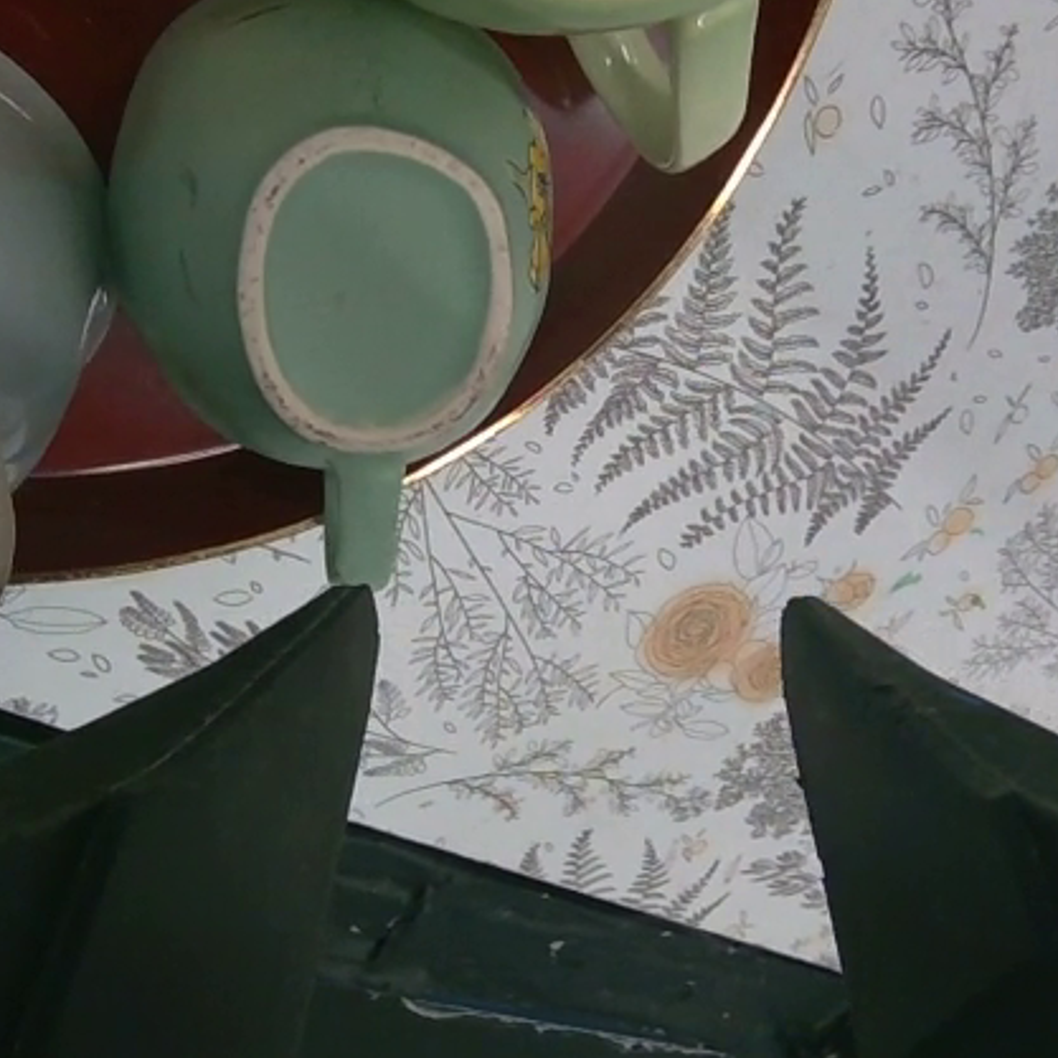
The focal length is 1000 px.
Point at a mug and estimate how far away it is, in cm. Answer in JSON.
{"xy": [331, 191], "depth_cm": 13.9}
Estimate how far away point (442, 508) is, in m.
0.261
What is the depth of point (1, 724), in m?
0.250
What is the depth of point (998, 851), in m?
0.072
